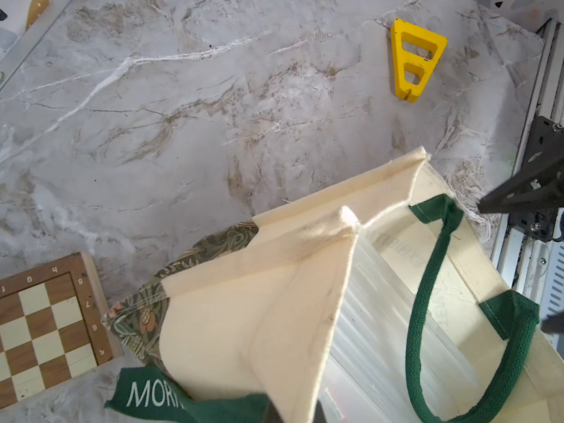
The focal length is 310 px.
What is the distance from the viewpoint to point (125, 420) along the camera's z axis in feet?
1.10

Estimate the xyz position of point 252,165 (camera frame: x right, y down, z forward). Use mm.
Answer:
(-39, -58, 441)

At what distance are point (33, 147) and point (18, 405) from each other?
0.28 meters

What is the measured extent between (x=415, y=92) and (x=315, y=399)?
50.3 centimetres

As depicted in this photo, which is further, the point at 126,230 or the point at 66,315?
the point at 126,230

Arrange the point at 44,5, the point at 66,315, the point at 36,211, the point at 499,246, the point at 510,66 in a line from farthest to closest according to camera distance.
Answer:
1. the point at 510,66
2. the point at 44,5
3. the point at 499,246
4. the point at 36,211
5. the point at 66,315

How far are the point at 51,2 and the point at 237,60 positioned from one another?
274 mm

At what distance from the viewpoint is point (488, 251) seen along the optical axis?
1.450 ft

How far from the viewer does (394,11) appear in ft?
1.80

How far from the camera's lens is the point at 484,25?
0.56 meters

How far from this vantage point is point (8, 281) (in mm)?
338

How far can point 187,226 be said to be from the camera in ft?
1.33

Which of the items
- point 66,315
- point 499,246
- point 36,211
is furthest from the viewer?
point 499,246

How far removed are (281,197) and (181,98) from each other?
0.633ft

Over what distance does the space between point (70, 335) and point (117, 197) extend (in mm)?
160

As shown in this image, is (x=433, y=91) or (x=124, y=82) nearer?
(x=124, y=82)

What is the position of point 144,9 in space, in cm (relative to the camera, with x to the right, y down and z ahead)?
(-19.9, -27.4, 49.5)

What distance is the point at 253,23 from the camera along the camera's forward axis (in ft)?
1.67

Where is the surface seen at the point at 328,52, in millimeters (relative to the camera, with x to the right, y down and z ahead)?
(76, -233, 509)

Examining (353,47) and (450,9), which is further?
(450,9)

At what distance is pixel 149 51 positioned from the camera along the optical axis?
0.47 m

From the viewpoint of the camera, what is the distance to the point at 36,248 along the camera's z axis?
0.38 meters

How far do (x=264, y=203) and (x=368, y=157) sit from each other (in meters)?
0.17
